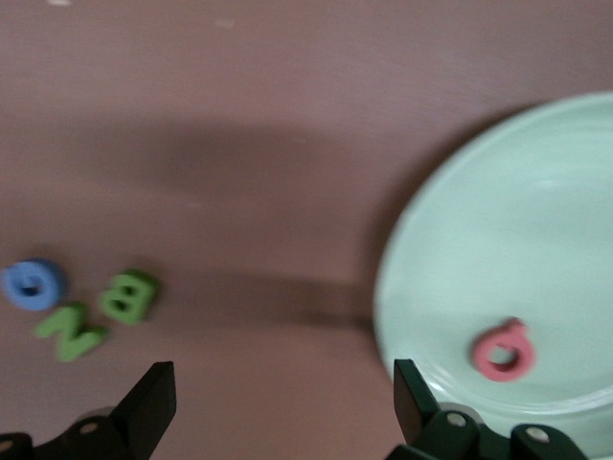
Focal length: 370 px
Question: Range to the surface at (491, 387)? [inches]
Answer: 8.5 in

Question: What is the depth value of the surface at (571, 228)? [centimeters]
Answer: 19.2 cm

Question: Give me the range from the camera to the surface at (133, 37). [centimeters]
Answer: 18.2 cm

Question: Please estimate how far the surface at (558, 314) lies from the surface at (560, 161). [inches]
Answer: 3.4 in

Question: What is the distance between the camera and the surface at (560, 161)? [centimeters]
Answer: 18.2 cm

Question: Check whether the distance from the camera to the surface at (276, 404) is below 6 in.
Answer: no

